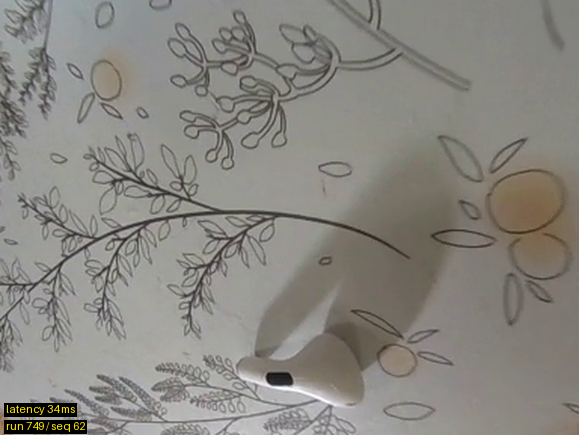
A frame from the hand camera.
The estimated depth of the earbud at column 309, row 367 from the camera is 11.8 cm.
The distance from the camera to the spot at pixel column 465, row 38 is 9.8 cm.
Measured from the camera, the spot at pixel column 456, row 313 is 11.2 cm away.
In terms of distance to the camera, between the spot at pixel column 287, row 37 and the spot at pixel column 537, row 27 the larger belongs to the spot at pixel column 287, row 37.
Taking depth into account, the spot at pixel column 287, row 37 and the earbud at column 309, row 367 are 6.4 cm apart.
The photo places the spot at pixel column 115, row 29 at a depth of 13.2 cm.
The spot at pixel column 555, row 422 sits 10.8 cm from the camera.
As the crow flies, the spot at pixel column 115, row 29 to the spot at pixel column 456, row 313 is 9.3 cm.
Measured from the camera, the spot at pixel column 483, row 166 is 10.2 cm away.
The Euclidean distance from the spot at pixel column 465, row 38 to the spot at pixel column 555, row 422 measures 7.2 cm.
